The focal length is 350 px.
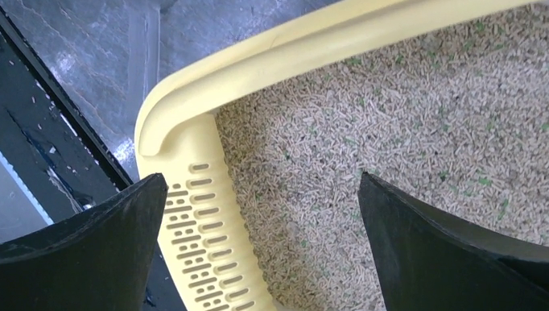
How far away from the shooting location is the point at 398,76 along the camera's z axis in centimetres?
27.7

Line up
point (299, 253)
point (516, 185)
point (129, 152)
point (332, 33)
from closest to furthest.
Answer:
point (332, 33) < point (516, 185) < point (299, 253) < point (129, 152)

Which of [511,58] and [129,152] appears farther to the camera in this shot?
[129,152]

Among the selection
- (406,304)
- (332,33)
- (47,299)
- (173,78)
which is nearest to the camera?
(47,299)

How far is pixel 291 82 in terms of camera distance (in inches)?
11.90

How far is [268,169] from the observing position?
0.329m

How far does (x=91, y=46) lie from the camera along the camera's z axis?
1.189ft

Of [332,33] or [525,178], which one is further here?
[525,178]

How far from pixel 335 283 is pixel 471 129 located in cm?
18.3

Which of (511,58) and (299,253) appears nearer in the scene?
(511,58)

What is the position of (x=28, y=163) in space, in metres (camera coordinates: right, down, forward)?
(-0.308, 0.011, 0.424)

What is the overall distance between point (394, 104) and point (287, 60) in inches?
5.41

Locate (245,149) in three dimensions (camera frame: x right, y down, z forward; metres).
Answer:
(-0.027, -0.006, 0.329)

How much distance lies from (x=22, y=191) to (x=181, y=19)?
31.7cm

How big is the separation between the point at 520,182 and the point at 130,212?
0.287 metres

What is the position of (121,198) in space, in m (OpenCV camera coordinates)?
(-0.051, 0.014, 0.113)

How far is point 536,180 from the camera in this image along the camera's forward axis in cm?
27.0

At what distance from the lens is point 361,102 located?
0.288 meters

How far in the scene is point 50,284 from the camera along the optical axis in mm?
70

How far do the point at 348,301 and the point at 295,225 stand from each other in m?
0.089

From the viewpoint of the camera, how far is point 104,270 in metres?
0.093

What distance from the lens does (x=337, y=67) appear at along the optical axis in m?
0.287
